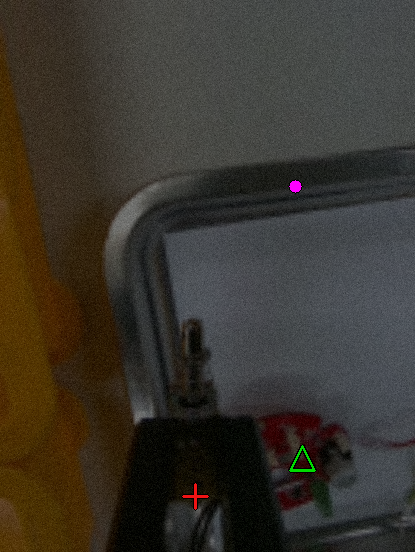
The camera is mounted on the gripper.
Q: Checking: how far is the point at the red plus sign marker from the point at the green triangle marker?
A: 12 centimetres
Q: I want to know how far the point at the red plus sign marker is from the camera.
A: 9 centimetres
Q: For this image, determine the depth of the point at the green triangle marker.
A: 19 centimetres
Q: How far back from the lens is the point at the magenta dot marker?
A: 14 centimetres
